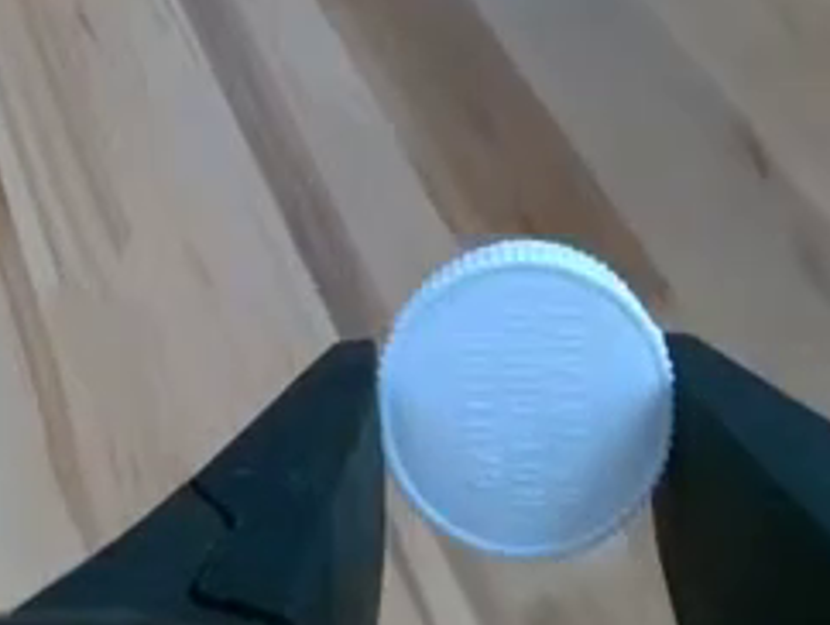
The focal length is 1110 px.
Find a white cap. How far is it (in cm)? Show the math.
Pixel: (526, 382)
Edge pixels: (524, 242), (524, 554)
Apparent size = 554 - 242 = 312 px
Physical size ≈ 2.7 cm
Depth = focal length * physical size / apparent size = 1110 * 2.7 / 312 = 9.6 cm
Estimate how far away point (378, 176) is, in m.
0.345
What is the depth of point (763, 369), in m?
0.282
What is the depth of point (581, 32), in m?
0.343
